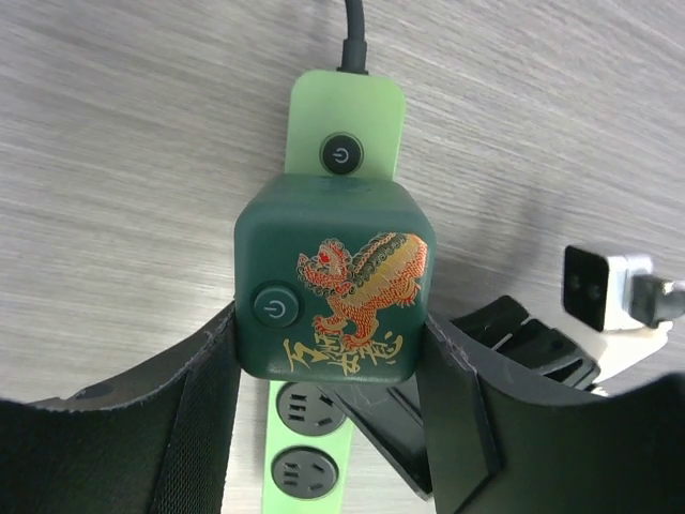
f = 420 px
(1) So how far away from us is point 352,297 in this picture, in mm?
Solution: 122 millimetres.
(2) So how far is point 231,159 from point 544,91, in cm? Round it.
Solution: 19 centimetres.
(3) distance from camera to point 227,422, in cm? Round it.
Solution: 12 centimetres.
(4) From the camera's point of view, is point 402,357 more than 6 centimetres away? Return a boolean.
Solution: True
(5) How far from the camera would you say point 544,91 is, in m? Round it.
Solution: 0.25 metres.
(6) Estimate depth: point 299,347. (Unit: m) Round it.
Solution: 0.13 metres.
